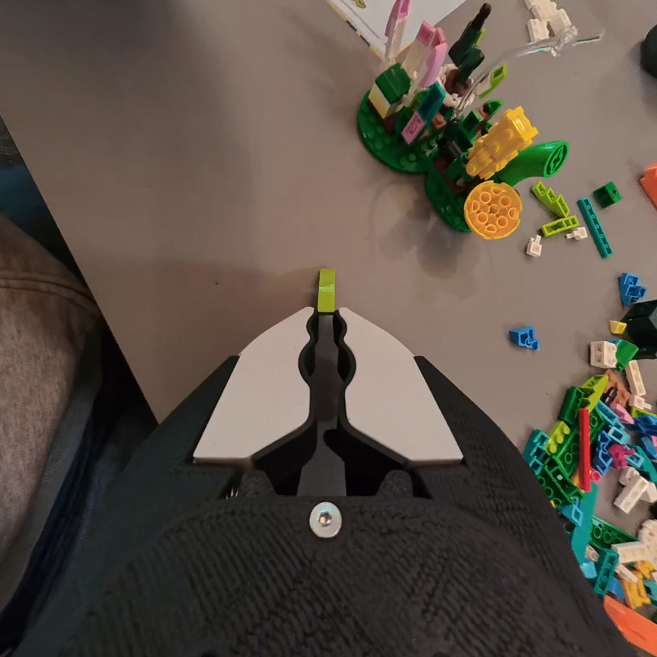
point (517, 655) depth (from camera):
3.7 cm.
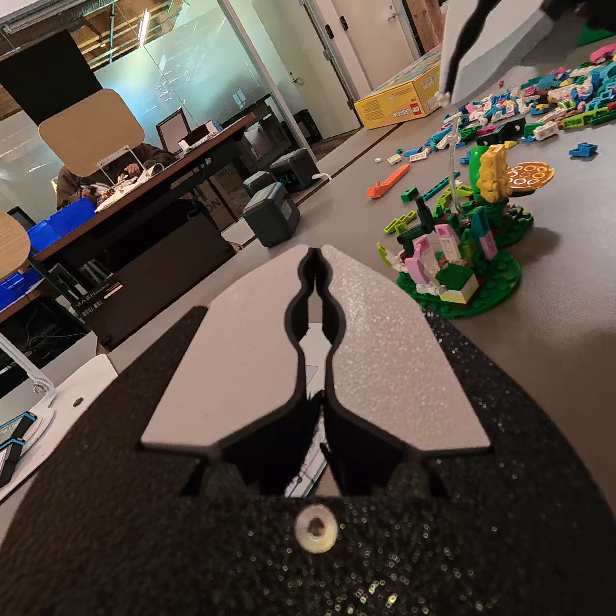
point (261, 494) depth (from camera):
18.6 cm.
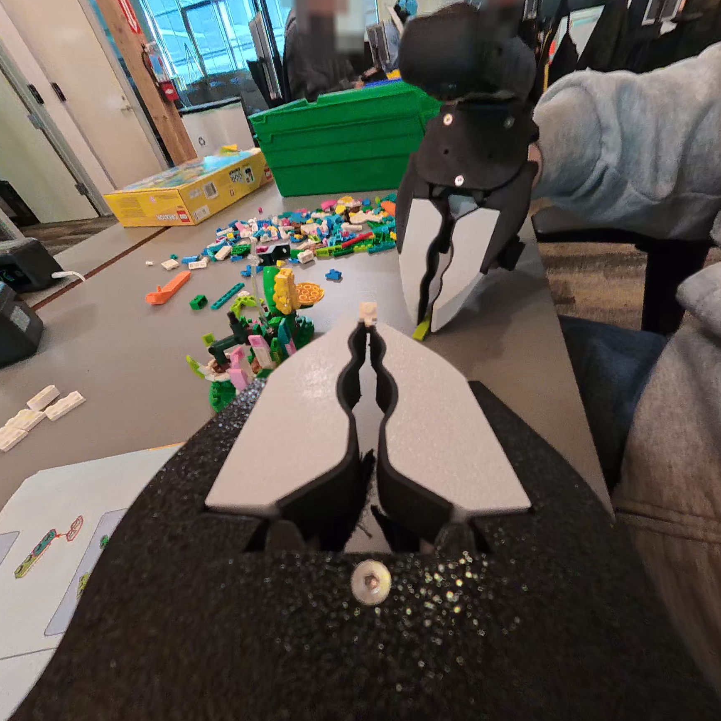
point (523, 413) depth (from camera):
19.3 cm.
